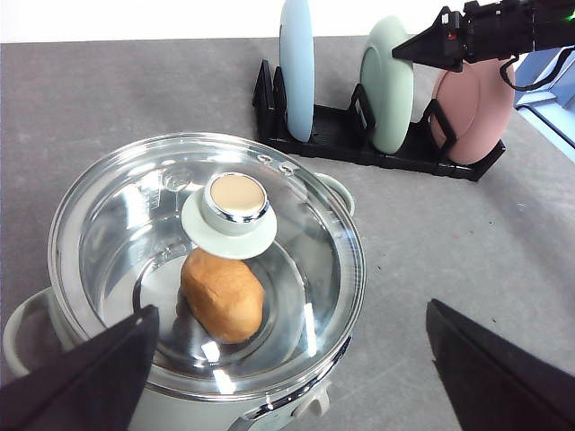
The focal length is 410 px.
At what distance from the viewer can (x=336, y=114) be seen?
0.717 metres

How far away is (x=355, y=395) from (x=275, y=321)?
0.114 meters

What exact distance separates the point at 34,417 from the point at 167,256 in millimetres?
359

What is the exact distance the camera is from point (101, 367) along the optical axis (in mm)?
91

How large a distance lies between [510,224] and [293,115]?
0.415 meters

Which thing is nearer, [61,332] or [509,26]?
[61,332]

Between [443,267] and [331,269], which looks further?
[443,267]

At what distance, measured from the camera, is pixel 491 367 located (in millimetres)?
90

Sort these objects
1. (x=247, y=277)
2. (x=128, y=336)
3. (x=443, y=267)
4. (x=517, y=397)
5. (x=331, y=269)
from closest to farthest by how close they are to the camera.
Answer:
(x=517, y=397) < (x=128, y=336) < (x=247, y=277) < (x=331, y=269) < (x=443, y=267)

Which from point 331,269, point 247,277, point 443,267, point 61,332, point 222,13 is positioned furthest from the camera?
point 222,13

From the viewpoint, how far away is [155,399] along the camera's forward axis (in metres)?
0.252

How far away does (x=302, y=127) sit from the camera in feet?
1.865

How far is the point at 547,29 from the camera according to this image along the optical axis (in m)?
0.440

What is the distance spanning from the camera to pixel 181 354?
0.368 metres

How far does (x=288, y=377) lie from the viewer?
283 mm

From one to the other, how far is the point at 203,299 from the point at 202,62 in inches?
20.43

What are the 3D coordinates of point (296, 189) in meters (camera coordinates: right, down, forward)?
(-0.003, -0.024, 0.397)

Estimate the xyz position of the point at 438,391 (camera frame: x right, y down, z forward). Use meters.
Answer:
(0.156, 0.197, 0.457)

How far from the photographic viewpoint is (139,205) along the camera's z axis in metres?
0.375

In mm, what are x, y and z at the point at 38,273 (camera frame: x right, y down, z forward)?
(-260, 59, 410)

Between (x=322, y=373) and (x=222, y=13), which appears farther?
(x=222, y=13)

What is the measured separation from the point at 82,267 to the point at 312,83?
342 mm

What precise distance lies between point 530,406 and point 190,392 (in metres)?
0.210
